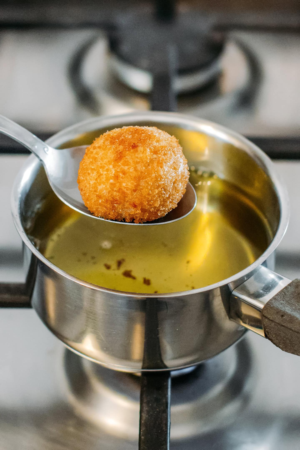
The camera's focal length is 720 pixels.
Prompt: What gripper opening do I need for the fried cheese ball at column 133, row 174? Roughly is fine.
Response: 4 centimetres

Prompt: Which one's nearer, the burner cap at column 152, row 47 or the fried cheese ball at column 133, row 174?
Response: The fried cheese ball

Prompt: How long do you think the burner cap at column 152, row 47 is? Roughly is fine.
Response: 7 centimetres

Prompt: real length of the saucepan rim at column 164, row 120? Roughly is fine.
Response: 14 centimetres

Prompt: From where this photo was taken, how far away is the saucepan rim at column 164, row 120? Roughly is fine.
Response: 39 centimetres

